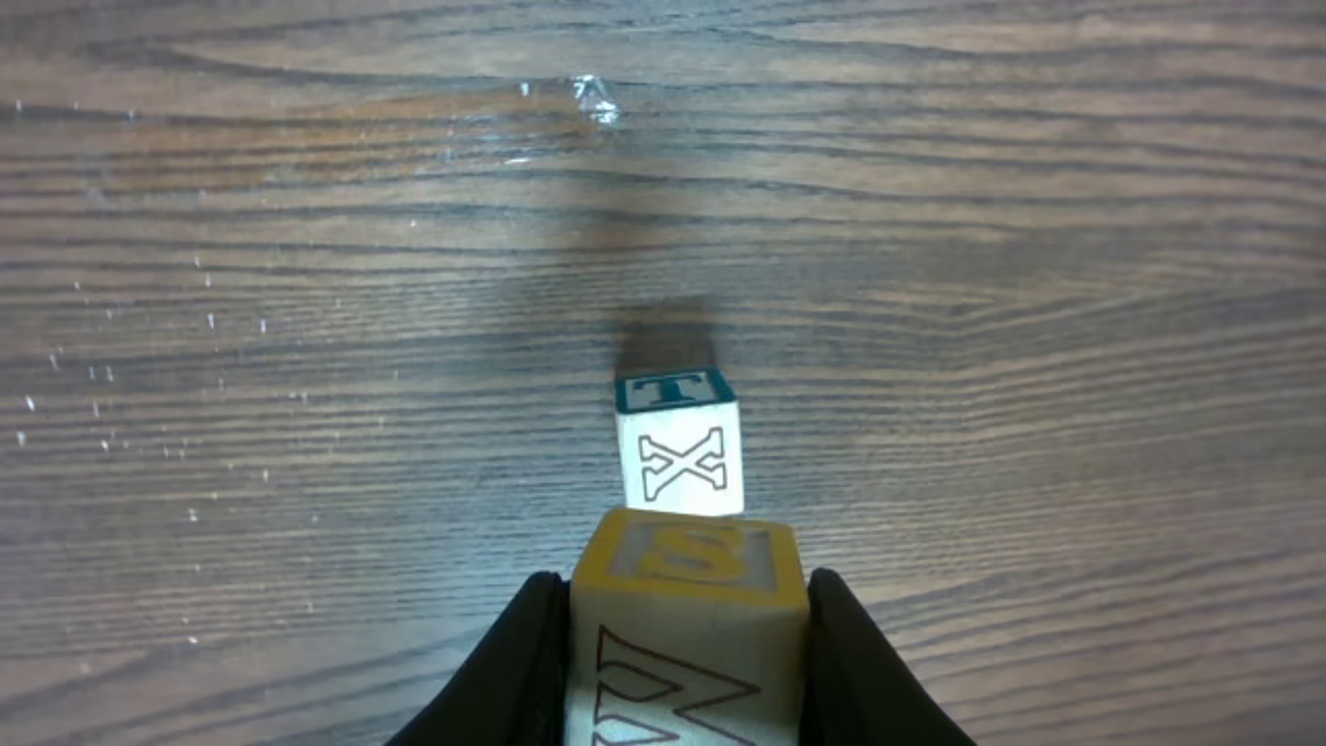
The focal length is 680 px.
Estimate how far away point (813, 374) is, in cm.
19.3
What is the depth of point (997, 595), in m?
0.221
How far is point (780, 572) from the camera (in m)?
0.086
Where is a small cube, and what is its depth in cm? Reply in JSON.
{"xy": [678, 421], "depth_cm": 16.2}
